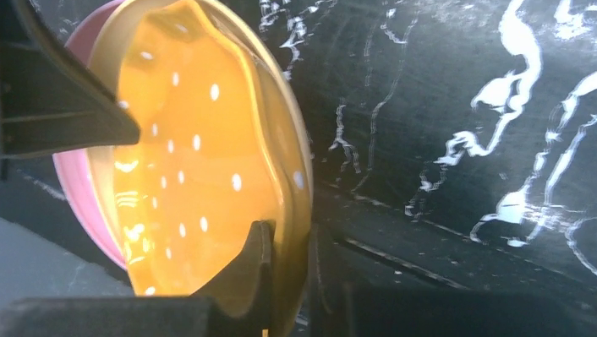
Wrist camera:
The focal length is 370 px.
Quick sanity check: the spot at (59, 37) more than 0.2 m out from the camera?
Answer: yes
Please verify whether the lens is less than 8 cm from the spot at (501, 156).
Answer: no
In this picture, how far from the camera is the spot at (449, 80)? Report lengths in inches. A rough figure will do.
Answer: Approximately 8 in.
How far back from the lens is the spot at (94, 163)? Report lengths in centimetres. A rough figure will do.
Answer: It's 27 cm away.
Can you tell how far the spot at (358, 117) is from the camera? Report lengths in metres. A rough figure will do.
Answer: Roughly 0.22 m from the viewpoint.
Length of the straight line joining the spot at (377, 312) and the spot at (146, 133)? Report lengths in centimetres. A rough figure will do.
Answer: approx 24 cm
